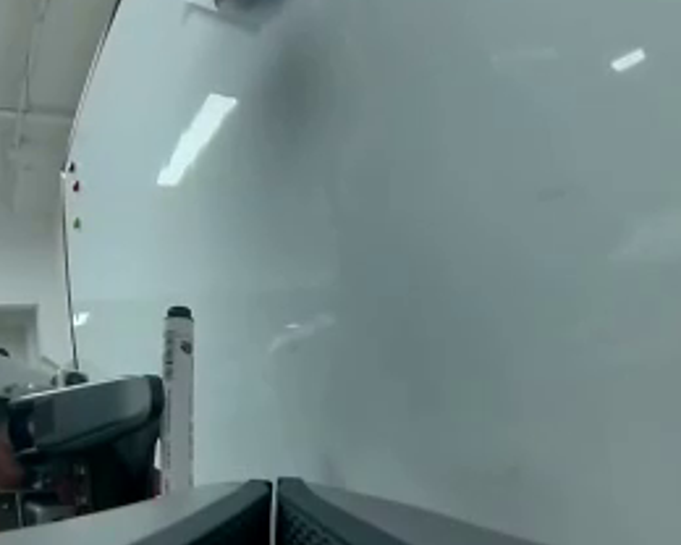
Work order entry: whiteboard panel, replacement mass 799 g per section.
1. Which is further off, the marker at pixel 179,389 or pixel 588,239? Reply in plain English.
Seen from the camera, of the marker at pixel 179,389 and pixel 588,239 the further one is the marker at pixel 179,389.
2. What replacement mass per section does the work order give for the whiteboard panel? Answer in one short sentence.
The work order gives a replacement mass of 799 g per section.
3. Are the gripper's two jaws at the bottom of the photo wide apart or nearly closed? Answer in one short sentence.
The two jaws are nearly closed, with only a narrow gap between them.
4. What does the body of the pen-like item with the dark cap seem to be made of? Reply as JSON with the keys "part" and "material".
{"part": "pen body", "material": "plastic"}
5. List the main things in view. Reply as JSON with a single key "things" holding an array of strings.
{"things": ["whiteboard", "marker", "gripper jaws", "dark grey piece of equipment", "small coloured dots at the board's edge"]}
